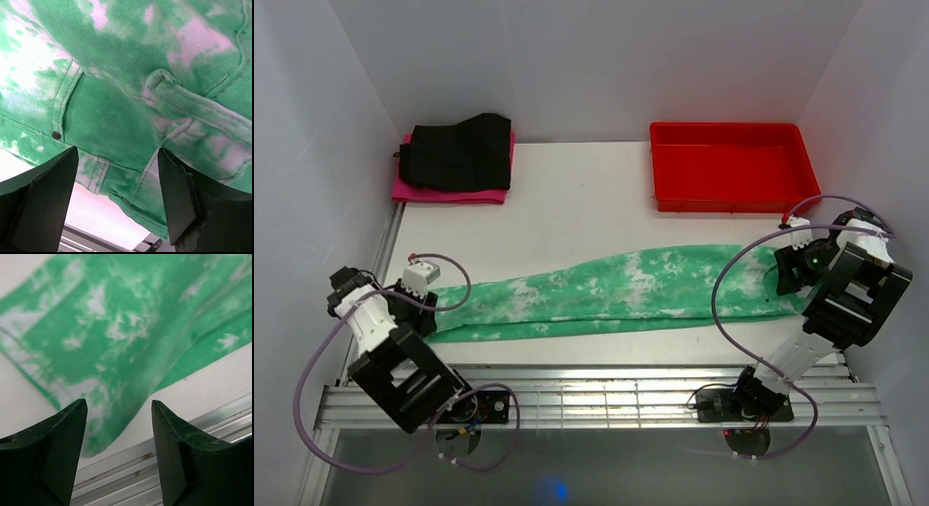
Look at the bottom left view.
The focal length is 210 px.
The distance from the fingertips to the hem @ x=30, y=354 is 0.084 meters.
